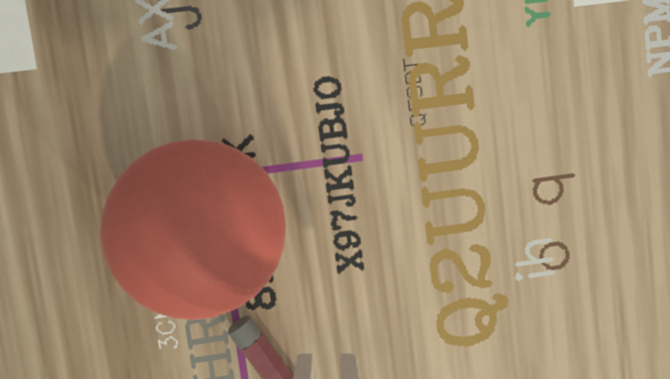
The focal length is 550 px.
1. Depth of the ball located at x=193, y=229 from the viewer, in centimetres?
It's roughly 14.7 centimetres from the lens.
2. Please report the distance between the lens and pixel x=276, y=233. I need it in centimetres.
About 16.4 centimetres from the camera.
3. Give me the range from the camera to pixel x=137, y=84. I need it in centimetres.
Around 19.7 centimetres.
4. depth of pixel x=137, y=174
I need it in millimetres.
Roughly 155 millimetres from the viewpoint.
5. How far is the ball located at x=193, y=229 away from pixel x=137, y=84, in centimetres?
I get 7.7 centimetres.
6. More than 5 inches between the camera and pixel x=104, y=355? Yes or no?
yes
